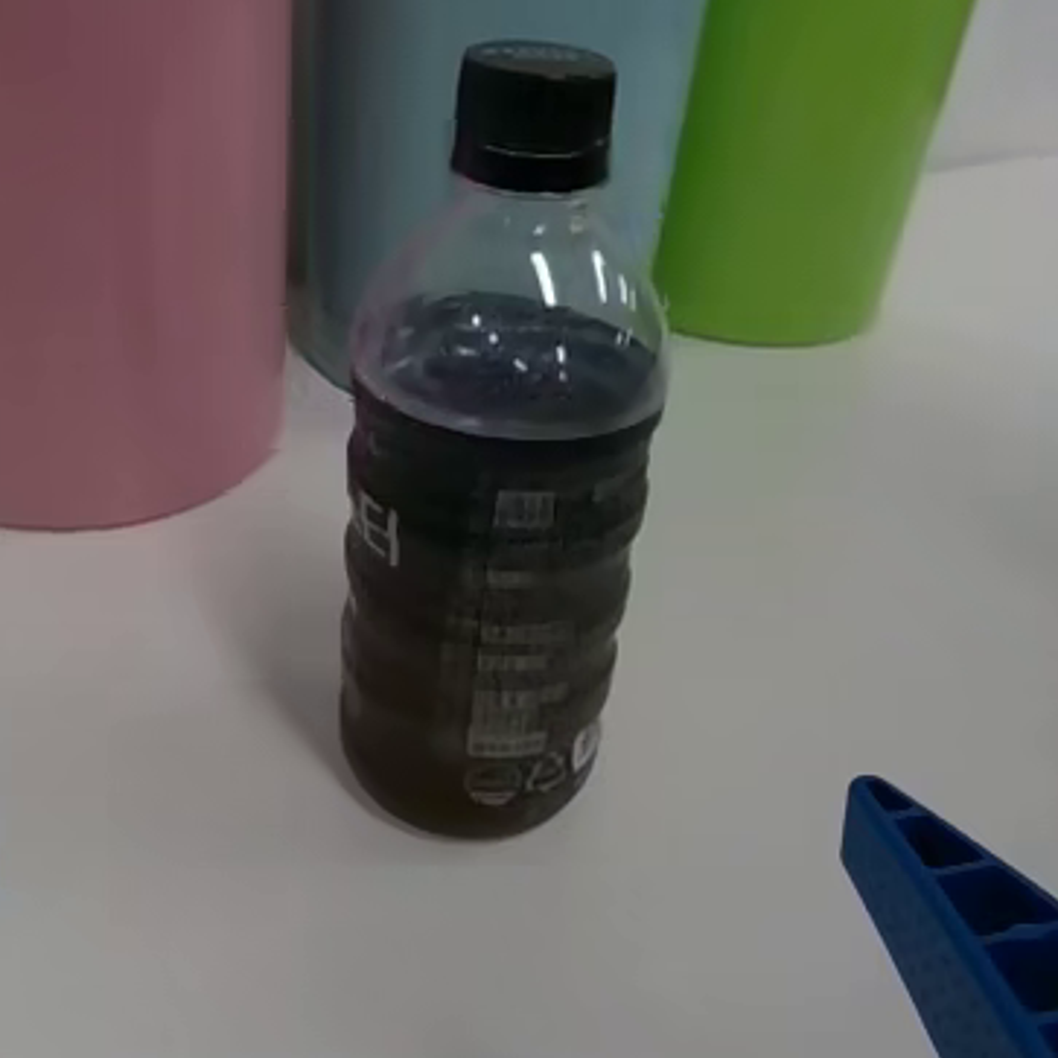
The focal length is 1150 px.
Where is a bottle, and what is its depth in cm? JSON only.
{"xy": [511, 392], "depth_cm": 22.3}
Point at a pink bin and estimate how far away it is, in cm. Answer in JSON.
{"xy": [45, 80], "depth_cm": 30.3}
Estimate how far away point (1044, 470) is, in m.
0.46
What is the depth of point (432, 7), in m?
0.38
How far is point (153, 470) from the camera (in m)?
0.38
